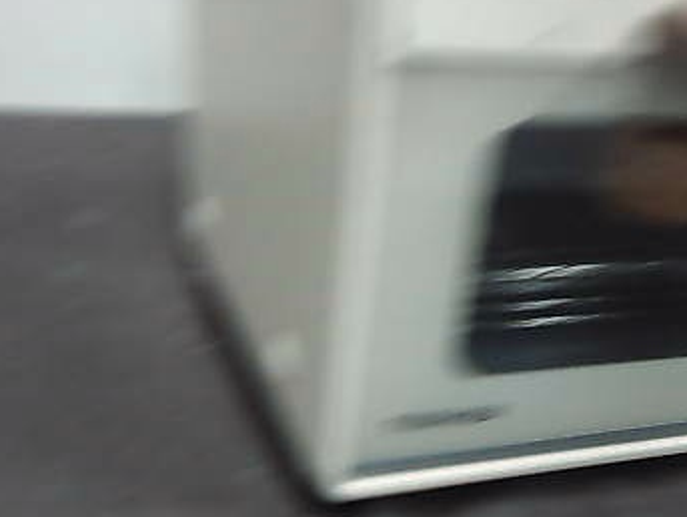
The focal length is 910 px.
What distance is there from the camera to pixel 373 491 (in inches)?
11.80

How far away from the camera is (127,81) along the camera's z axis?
27.55 inches

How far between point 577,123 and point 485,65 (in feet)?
0.119

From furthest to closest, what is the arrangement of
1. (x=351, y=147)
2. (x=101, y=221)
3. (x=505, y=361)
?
(x=101, y=221)
(x=505, y=361)
(x=351, y=147)

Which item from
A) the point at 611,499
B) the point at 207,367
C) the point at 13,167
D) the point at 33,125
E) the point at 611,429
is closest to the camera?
the point at 611,429

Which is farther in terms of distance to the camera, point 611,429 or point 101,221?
point 101,221

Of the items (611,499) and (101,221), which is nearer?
(611,499)

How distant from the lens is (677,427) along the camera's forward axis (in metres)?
0.342

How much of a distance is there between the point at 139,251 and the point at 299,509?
0.226m

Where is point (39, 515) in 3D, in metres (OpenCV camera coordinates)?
(-0.106, 0.090, 0.312)

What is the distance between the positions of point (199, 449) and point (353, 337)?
117 millimetres

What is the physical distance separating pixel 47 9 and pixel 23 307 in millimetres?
298

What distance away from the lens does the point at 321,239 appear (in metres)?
0.268

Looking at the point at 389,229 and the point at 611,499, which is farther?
the point at 611,499

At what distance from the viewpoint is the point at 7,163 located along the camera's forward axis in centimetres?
60.1

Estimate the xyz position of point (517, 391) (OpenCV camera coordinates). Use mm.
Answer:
(59, 45, 304)

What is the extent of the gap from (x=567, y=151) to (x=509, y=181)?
1.9cm

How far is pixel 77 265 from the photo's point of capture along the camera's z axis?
0.484 metres

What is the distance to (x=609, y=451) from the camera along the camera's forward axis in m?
0.332

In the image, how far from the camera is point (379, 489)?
300 mm

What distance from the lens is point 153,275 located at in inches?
19.11

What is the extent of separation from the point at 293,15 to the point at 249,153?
71mm

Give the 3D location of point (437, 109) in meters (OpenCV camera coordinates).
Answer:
(0.025, -0.039, 0.244)
